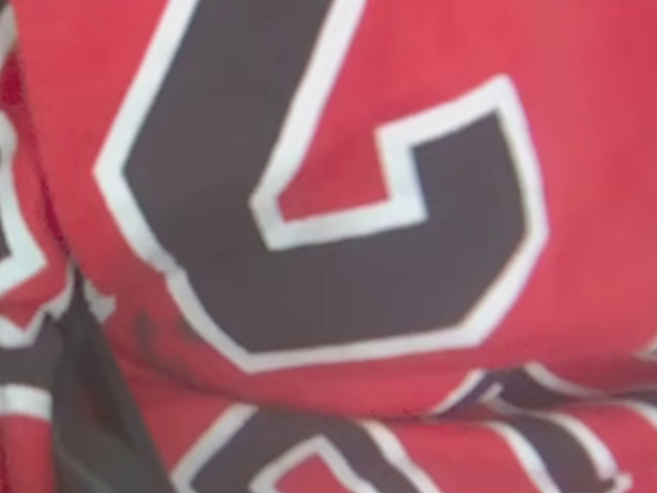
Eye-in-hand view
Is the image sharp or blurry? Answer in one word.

Blurry

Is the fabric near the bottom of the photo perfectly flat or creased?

Creased

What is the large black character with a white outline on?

The large black character is on red fabric.

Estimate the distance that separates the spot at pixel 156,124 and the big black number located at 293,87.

0.016 m.

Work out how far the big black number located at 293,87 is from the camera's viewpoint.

0.084 m.

